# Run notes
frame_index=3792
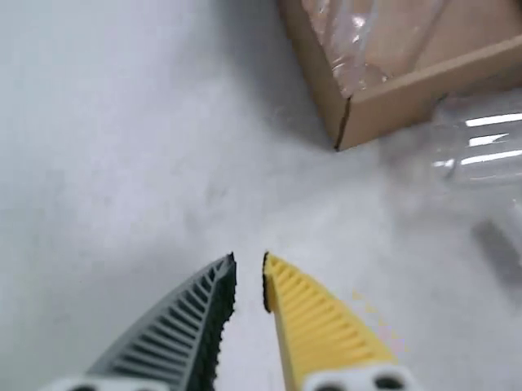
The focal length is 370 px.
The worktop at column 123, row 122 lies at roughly eight inches from the camera.
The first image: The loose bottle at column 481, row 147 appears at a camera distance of seven inches.
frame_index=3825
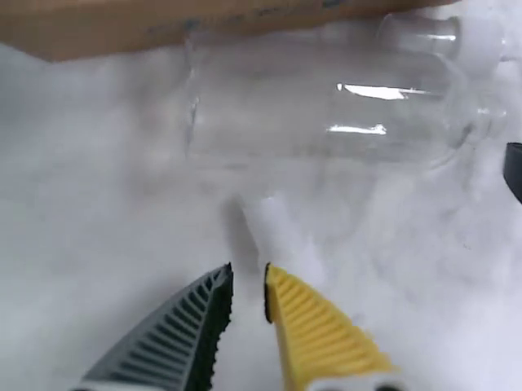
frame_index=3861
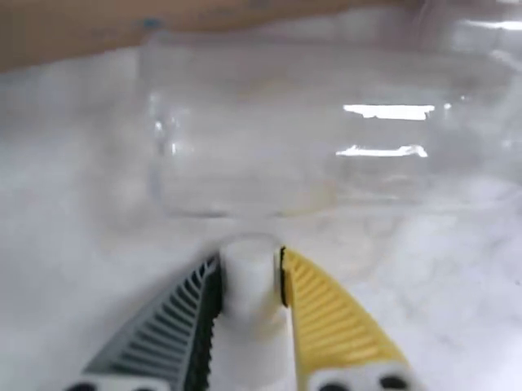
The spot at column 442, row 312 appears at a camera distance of six inches.
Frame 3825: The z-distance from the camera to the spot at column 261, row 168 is six inches.
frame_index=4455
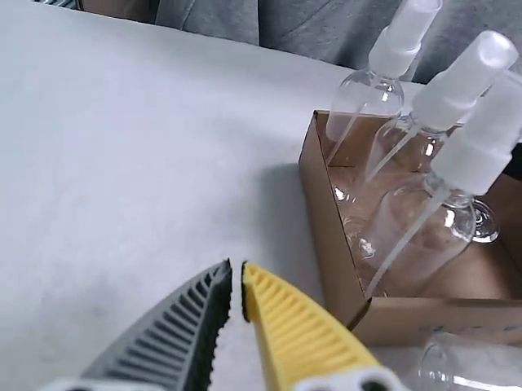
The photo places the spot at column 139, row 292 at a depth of eight inches.
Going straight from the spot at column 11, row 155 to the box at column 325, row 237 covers nine inches.
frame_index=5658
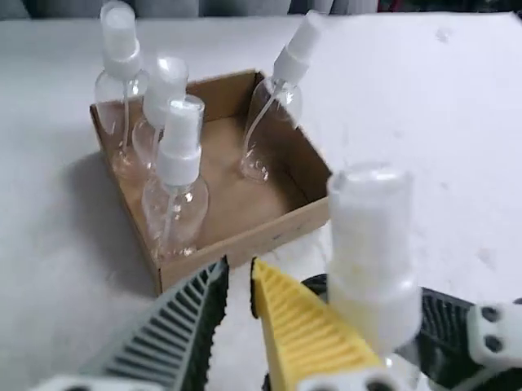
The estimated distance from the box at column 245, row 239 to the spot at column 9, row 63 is thirteen inches.
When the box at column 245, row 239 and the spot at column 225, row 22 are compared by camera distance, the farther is the spot at column 225, row 22.
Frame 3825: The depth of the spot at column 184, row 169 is six inches.
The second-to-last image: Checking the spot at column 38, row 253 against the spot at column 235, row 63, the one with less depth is the spot at column 38, row 253.
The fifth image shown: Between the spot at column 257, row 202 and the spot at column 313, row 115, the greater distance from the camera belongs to the spot at column 313, row 115.
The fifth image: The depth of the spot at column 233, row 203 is thirteen inches.
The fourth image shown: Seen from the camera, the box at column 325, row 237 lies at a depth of nine inches.
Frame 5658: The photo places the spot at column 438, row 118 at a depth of sixteen inches.
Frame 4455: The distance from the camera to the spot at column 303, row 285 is nine inches.
